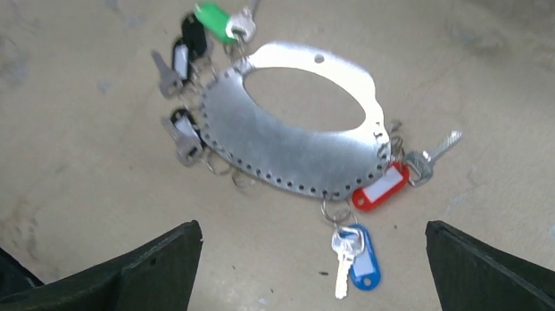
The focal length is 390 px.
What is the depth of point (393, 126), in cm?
30.3
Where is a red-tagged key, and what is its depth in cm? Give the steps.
Position in the image: (370, 195)
Opposite edges: (354, 206), (408, 169)
Apparent size = sqrt((408 - 354)^2 + (206 - 169)^2) = 65 px
Actual size ≈ 4.9 cm
Depth = focal length * actual size / apparent size = 390 * 4.9 / 65 = 29.4 cm
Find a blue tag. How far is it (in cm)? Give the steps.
Position in the image: (365, 269)
Opposite edges: (365, 229), (365, 290)
Apparent size = 290 - 229 = 61 px
Actual size ≈ 4.4 cm
Depth = focal length * actual size / apparent size = 390 * 4.4 / 61 = 28.1 cm
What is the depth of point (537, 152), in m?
0.279
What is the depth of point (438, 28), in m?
0.313
